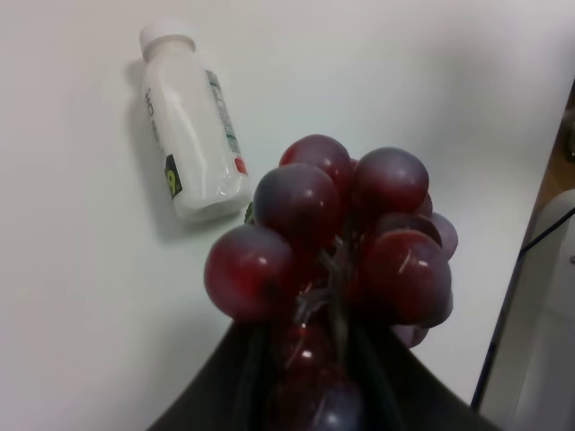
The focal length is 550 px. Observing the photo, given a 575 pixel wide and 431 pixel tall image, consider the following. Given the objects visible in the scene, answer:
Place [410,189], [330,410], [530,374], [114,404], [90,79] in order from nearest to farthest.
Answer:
[330,410] → [410,189] → [114,404] → [90,79] → [530,374]

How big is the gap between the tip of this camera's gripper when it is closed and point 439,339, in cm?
31.2

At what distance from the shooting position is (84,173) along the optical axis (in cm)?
41.7

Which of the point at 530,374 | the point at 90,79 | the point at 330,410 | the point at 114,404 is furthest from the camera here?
the point at 530,374

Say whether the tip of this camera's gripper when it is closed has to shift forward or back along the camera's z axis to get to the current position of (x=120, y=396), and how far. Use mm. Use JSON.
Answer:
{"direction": "forward", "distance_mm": 259}

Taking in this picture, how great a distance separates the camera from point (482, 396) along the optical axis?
59.2 centimetres

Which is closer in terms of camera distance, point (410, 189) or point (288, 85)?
point (410, 189)

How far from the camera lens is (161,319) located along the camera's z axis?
0.394 meters

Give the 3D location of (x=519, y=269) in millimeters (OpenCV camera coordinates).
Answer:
(256, 59, 617)

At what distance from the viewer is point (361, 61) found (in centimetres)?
46.3

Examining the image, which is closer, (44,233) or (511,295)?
(44,233)

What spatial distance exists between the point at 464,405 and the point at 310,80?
1.314 ft

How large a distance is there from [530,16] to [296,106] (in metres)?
0.229

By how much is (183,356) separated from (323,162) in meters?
0.303

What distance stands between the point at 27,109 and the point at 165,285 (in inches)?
6.93

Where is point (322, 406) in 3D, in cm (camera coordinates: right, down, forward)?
(0.5, 3.0, 8.8)

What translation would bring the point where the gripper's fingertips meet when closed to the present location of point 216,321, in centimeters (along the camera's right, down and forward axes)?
(-5.7, 4.7, 27.7)

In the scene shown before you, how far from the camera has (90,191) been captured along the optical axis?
16.30 inches

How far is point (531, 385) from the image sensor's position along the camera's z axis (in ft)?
1.879

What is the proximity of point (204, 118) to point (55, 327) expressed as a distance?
0.179 meters

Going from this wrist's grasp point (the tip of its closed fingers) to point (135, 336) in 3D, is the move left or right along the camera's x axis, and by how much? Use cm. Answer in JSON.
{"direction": "left", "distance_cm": 11.3}

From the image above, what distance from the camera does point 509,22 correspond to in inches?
19.10

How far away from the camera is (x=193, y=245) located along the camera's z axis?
1.345ft

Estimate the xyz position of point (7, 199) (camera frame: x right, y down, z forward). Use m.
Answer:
(-0.208, -0.013, 0.408)

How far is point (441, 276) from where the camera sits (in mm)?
99

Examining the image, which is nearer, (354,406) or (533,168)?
(354,406)
